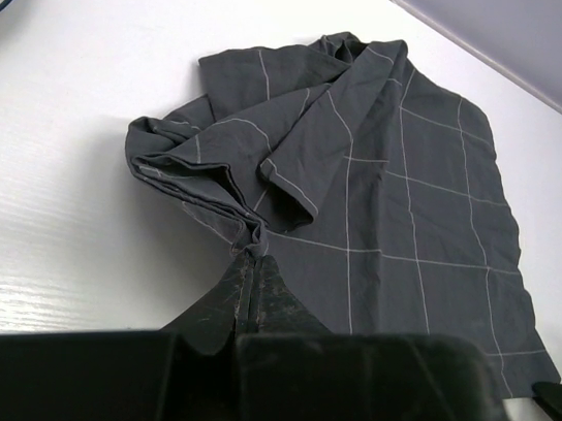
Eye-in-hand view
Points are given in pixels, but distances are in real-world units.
How far are pixel (168, 265) and pixel (158, 105) from each other?
About 123 millimeters
How far into the scene is pixel (409, 142), counting from the camera?
About 432 millimeters
Estimate how far from the lens pixel (408, 309) is.
About 349 millimeters
